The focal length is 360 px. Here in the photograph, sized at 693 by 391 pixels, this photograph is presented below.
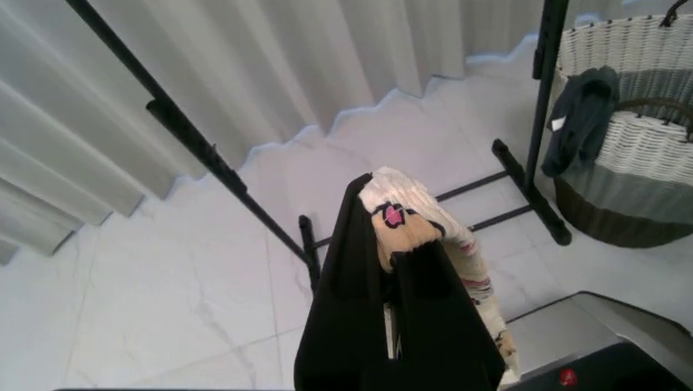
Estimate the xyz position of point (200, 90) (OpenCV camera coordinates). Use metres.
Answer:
(-0.530, -0.380, 1.309)

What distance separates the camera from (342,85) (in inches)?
56.84

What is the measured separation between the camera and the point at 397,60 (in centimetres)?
139.5

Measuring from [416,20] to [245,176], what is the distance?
89.5 centimetres

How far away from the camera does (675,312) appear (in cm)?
85.3

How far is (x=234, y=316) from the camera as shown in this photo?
1175 mm

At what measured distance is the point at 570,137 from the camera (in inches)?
28.26

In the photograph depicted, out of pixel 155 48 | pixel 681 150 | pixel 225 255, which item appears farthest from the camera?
pixel 225 255

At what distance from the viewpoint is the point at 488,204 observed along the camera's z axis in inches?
44.51

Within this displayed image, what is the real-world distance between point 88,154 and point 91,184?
13.8cm

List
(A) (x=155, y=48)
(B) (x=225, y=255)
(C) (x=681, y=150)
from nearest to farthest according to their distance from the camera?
(C) (x=681, y=150) < (A) (x=155, y=48) < (B) (x=225, y=255)

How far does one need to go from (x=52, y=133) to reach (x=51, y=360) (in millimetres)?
816

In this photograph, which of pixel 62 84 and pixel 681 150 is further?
pixel 62 84

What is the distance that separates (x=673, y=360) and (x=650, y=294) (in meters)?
0.348

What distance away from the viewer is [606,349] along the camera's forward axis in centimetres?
63.6

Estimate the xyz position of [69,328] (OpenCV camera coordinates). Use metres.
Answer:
(-1.040, 0.498, 1.339)

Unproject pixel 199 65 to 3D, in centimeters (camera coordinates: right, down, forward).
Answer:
(-50.7, -45.0, 124.3)

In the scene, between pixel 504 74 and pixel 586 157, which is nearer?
pixel 586 157

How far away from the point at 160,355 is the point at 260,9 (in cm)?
115.5

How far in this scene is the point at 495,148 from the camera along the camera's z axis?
47.43 inches

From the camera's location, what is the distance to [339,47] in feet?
4.260

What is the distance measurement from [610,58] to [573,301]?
58.5cm
